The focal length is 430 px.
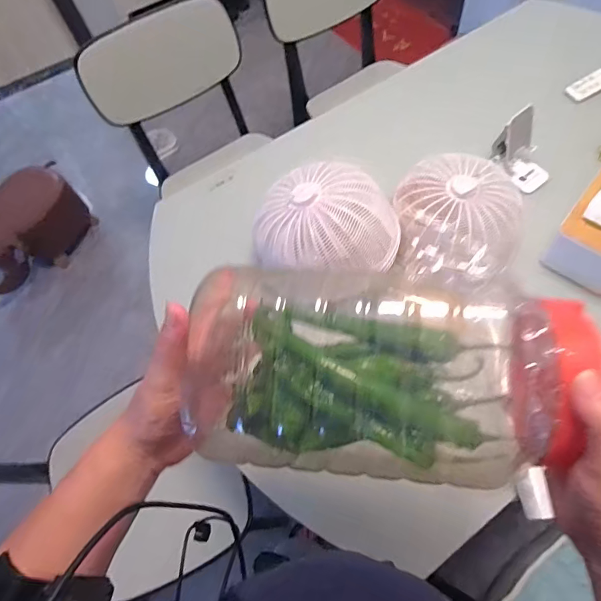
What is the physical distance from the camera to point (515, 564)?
803 mm

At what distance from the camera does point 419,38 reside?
86.53 inches

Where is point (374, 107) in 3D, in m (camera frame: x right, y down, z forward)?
(0.175, -0.448, 0.988)

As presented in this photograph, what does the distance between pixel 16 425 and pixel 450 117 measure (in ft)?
5.872

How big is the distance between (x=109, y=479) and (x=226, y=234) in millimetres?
675

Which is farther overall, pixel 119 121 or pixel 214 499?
pixel 119 121

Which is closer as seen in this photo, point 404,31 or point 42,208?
point 42,208

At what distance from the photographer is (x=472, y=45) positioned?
36.72 inches

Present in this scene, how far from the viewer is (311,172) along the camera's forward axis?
2.301ft

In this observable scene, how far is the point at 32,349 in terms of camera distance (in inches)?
67.22

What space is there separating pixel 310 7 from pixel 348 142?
0.602m

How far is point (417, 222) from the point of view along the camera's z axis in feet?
2.290

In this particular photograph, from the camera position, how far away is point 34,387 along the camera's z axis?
1.697 metres

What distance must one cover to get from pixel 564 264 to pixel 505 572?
2.025 feet

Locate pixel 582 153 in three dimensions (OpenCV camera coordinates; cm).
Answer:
(59.6, -31.1, 86.3)

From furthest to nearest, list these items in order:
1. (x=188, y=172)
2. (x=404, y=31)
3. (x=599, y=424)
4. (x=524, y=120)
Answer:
(x=404, y=31) → (x=188, y=172) → (x=524, y=120) → (x=599, y=424)

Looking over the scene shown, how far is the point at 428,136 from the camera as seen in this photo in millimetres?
988

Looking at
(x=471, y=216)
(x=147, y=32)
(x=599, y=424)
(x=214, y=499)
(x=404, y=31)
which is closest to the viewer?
(x=599, y=424)

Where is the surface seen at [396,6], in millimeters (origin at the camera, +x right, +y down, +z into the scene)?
(519, -1563, 2268)

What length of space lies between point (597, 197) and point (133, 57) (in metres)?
1.119

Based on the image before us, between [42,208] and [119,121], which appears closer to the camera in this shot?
[119,121]

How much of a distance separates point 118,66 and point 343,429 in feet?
3.803

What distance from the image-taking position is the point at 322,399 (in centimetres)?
34.3
